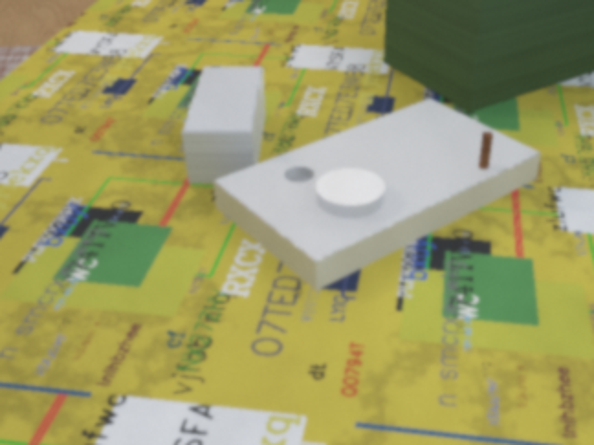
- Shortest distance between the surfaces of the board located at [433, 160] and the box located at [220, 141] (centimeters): 0.6 cm
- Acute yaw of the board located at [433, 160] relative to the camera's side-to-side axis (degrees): 36 degrees
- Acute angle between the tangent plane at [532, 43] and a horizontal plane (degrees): 90 degrees
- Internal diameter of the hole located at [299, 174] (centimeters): 1.4 cm
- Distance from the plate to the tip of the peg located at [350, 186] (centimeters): 0.6 cm
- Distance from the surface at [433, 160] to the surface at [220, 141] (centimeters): 9.7 cm
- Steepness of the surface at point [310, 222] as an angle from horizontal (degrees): 0 degrees
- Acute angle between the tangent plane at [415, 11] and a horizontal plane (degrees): 90 degrees
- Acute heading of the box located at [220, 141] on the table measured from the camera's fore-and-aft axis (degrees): 3 degrees
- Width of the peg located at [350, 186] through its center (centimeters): 2.9 cm
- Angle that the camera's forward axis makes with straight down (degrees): 55 degrees
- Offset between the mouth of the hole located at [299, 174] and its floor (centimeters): 0.5 cm
